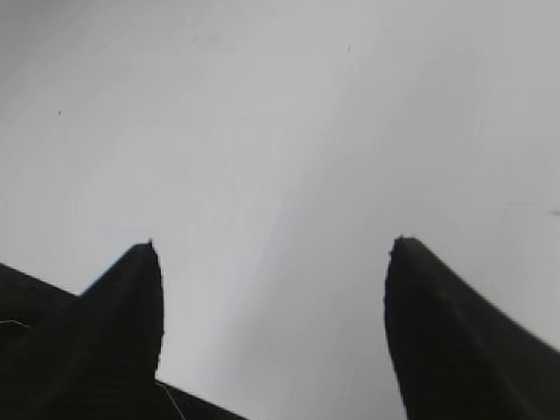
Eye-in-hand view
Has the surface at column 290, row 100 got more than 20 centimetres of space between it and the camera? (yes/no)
Yes
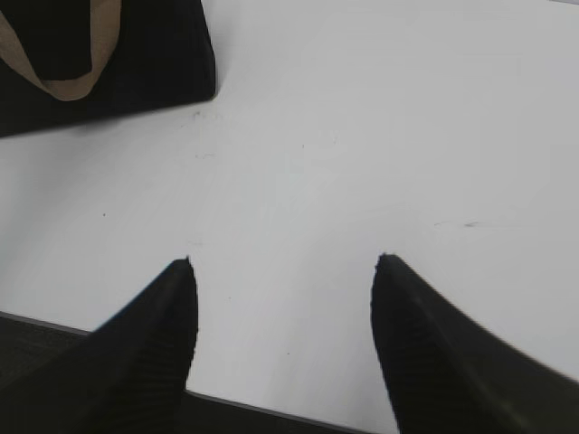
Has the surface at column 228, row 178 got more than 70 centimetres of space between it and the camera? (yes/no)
No
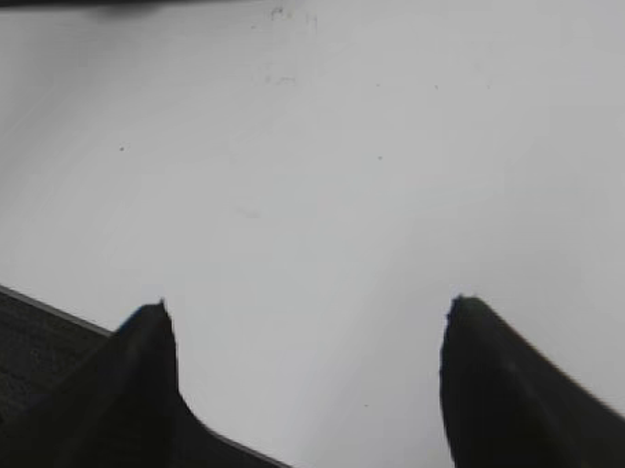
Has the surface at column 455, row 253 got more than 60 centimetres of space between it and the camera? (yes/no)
No
